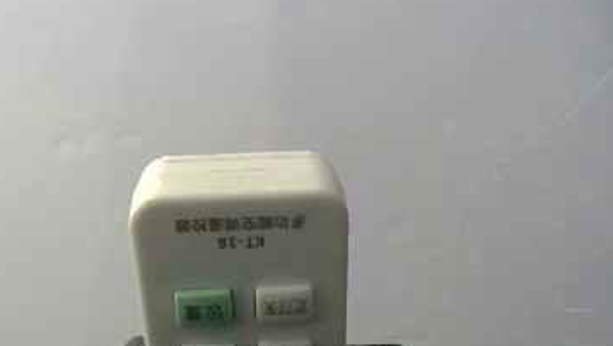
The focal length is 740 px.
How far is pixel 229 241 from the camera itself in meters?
0.12

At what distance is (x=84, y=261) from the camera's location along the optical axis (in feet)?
2.54

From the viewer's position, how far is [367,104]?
72.0cm

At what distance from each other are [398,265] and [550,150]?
176 millimetres

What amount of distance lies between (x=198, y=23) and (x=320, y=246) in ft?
2.13

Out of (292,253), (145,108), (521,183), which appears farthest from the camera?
(145,108)

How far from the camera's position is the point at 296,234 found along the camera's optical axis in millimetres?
121

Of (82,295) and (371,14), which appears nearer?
(371,14)

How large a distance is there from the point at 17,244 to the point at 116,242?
0.373 feet

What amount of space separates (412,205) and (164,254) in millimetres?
610

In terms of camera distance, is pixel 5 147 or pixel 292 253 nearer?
pixel 292 253

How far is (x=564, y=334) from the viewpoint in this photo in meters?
0.70

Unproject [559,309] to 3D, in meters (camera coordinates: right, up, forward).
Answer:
(0.241, -0.131, 0.700)

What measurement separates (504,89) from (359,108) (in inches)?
5.29

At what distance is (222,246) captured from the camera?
0.396 feet

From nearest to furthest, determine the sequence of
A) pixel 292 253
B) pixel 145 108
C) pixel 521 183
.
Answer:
1. pixel 292 253
2. pixel 521 183
3. pixel 145 108

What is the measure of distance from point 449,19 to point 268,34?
0.17 meters

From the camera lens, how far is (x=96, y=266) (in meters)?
0.77

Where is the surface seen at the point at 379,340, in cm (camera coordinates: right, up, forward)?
(7.3, -16.7, 72.7)

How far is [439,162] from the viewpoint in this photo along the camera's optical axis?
71.2cm

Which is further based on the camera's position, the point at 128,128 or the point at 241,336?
the point at 128,128

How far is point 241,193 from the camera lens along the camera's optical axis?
0.12 m

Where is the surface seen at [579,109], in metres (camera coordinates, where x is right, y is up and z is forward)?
(0.248, 0.056, 0.690)
